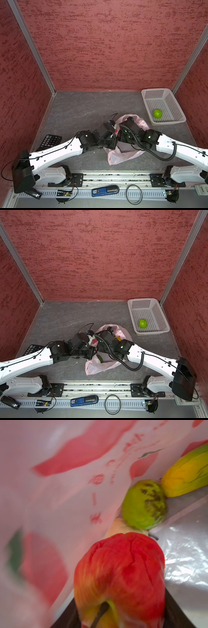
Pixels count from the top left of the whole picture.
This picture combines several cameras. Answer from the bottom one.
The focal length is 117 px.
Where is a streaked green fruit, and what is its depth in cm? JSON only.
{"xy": [145, 504], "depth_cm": 16.4}
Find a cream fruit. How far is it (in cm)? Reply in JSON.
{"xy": [121, 527], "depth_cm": 20.6}
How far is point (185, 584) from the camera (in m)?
0.198
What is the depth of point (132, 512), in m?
0.173
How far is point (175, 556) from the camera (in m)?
0.206
